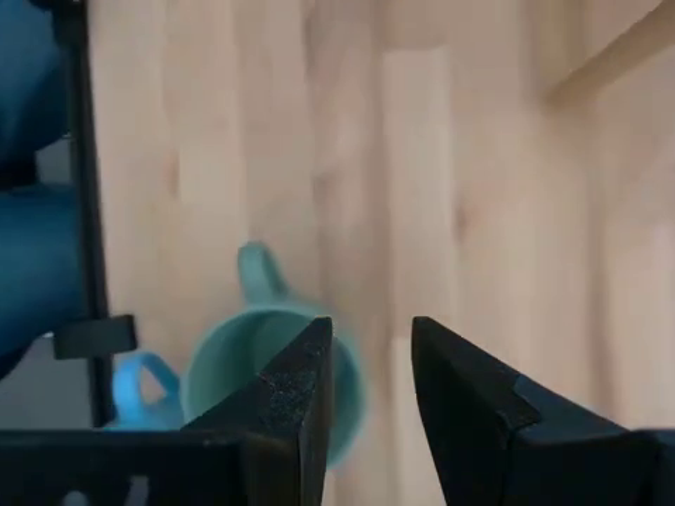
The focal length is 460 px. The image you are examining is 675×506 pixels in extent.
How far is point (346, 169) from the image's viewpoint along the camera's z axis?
30.8cm

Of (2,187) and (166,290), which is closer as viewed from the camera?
(166,290)

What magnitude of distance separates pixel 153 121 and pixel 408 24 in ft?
0.61

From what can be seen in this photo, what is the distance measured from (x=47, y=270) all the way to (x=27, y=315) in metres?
0.06

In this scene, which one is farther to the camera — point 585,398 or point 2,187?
point 2,187

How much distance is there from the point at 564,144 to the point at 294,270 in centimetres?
19.7

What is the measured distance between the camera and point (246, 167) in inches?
12.22

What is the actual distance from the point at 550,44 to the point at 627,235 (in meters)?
0.14

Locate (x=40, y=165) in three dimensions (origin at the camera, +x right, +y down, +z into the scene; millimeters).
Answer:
(-350, -104, 530)

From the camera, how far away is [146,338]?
314mm

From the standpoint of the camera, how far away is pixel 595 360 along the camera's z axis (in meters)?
0.30

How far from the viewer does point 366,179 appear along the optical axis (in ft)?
1.01

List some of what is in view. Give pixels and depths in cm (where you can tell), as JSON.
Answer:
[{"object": "small dark green ceramic mug", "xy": [222, 363], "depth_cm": 24.9}, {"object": "small blue ceramic mug", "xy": [144, 390]}]

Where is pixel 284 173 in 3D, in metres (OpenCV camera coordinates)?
(-0.036, -0.054, 0.309)

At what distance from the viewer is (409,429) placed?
306mm

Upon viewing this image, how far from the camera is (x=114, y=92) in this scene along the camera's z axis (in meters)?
0.31

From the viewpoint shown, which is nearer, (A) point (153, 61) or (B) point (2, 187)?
(A) point (153, 61)

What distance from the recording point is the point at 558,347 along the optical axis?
30.2 centimetres
